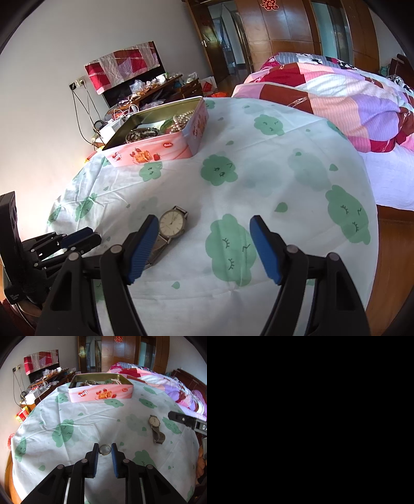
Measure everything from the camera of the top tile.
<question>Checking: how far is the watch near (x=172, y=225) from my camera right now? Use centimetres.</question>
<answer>The depth is 16 cm.</answer>
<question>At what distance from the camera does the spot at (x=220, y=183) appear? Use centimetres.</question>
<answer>Depth: 19 cm.</answer>
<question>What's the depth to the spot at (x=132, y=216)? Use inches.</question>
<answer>Its depth is about 8 in.</answer>
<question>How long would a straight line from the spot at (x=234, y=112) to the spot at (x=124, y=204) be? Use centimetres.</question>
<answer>Best guess: 27 cm.</answer>
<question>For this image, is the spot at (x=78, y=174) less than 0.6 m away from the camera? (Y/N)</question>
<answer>Y</answer>
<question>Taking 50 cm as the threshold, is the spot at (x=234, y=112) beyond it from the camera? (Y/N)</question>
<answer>N</answer>
